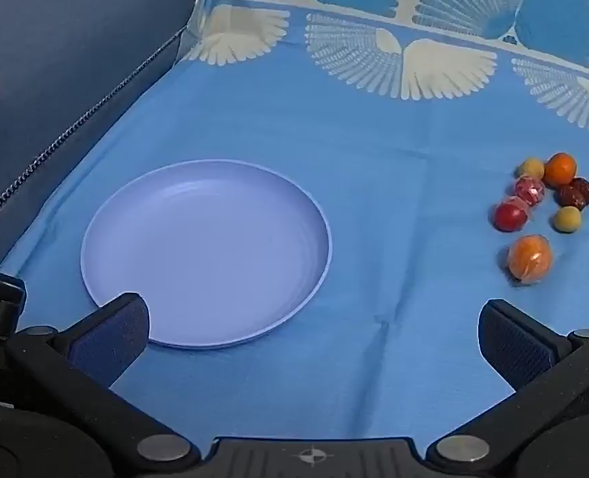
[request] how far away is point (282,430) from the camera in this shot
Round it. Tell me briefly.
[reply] Maybe 31 centimeters.
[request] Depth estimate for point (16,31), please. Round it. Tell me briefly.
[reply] The depth is 41 centimeters.
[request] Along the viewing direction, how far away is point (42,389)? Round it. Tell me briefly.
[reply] I'd say 7 centimeters.
